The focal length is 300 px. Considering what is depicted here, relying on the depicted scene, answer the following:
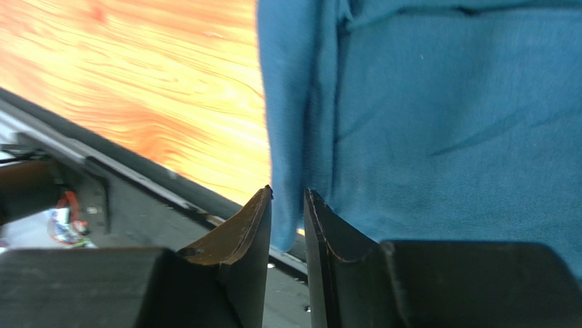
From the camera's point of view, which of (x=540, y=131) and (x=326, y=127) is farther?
(x=326, y=127)

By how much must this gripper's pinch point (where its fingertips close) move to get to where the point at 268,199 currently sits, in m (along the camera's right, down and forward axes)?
(-0.008, -0.001, -0.018)

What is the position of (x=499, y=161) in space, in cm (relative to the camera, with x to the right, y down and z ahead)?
(9.7, 0.0, 13.4)

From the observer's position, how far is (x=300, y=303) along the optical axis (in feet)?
0.733

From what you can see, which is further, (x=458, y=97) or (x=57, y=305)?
(x=458, y=97)

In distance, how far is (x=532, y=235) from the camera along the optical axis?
13.5 centimetres

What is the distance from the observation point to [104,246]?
352mm

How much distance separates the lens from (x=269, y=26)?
0.496ft

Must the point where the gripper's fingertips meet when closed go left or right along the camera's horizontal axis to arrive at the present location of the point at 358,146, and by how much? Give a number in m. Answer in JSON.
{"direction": "right", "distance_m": 0.041}

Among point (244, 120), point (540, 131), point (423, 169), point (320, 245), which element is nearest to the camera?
point (320, 245)

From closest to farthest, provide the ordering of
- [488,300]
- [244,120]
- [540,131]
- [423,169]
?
1. [488,300]
2. [540,131]
3. [423,169]
4. [244,120]

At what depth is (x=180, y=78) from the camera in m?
0.224

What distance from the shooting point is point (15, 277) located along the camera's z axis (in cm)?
3.2

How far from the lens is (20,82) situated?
0.363m

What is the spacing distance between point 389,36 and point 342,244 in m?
0.110

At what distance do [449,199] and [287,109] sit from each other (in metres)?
0.097

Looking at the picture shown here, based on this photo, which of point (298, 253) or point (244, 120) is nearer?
point (244, 120)

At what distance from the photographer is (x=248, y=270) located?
0.072m

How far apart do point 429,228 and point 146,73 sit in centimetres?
23.7

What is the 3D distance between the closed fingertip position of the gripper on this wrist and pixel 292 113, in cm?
4.7

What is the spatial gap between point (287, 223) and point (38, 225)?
17.84 inches

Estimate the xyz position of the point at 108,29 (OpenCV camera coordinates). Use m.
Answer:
(-0.154, -0.114, 0.251)

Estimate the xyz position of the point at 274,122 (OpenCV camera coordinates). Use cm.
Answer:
(-0.7, -2.2, 16.8)

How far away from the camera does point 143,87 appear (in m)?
0.249

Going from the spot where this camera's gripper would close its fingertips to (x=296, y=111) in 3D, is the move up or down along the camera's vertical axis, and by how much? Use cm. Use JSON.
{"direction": "up", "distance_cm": 4.6}

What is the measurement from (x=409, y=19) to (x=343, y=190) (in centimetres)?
9.6

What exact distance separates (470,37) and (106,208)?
1.166ft
